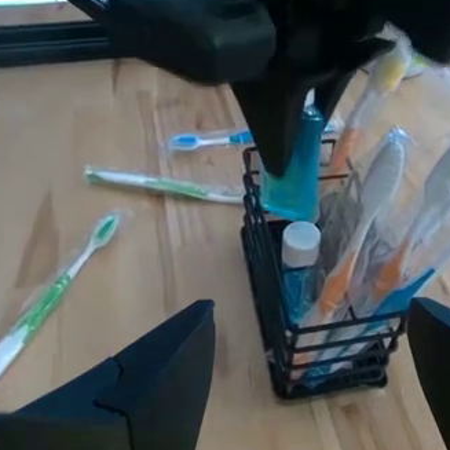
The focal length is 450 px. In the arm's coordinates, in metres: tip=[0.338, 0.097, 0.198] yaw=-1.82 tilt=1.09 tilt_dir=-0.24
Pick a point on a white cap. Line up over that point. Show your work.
White cap: pixel (300, 241)
Going straight down, the gripper lands: below the image
Offset right in the image: about 0.002 m
Offset up in the image: about 0.115 m
Image right, in the arm's axes = (cos(yaw), sin(yaw)) = (cos(-1.82), sin(-1.82)) = (-0.247, -0.969)
Image up, in the arm's axes = (-sin(yaw), cos(yaw)) = (0.969, -0.247)
Move = offset right * image right + offset up * image up = 0.002 * (-0.247, -0.969) + 0.115 * (0.969, -0.247) = (0.111, -0.030) m
Goal = tip + move = (0.338, 0.097) + (0.111, -0.030) = (0.449, 0.067) m
Distance to move = sqrt(0.111^2 + (-0.030)^2) = 0.115 m
Lined up before the move (within 0.02 m)? 0.115 >= 0.02, so no
